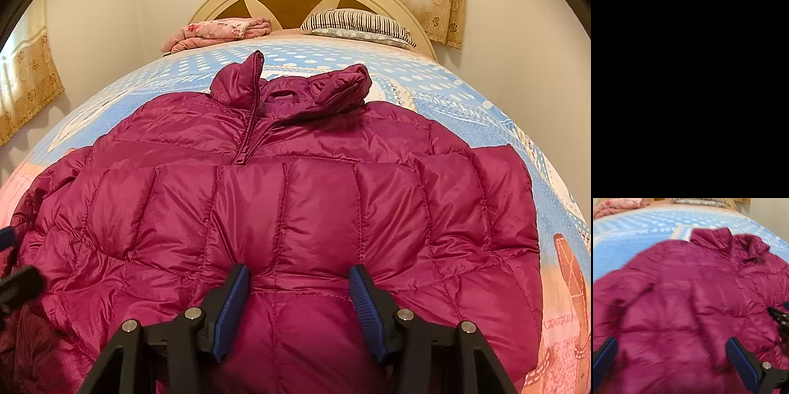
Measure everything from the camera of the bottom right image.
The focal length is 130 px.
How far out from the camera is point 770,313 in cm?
18.4

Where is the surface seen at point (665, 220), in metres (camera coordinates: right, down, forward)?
(-0.110, -0.361, 0.533)

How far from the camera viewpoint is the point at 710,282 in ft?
0.649

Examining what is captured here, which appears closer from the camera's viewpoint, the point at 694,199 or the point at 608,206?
the point at 608,206

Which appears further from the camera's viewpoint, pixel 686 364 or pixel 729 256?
pixel 729 256

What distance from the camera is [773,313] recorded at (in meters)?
0.180

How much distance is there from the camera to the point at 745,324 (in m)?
0.156

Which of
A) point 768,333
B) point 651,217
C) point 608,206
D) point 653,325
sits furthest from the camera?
point 608,206

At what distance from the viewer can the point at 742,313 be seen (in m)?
0.166

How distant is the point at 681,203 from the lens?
1.014m

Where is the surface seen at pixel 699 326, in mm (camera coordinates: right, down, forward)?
(10, 33, 141)

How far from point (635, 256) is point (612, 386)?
0.239m

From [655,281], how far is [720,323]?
107 mm

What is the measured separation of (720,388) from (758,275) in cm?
23.2

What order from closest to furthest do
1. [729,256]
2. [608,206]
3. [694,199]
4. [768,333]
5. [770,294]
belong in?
[768,333]
[770,294]
[729,256]
[608,206]
[694,199]

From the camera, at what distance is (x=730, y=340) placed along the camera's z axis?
106 mm

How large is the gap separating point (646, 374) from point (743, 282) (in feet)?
0.685

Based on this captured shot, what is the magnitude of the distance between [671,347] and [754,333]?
10.6cm

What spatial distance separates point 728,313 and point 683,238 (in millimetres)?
302

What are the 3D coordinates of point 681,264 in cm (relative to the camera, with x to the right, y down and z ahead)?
(-1.5, -5.5, 22.1)

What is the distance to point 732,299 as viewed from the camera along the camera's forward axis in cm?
18.0

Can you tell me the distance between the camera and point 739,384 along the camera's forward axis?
100 mm

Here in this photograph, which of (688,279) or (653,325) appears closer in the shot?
(653,325)
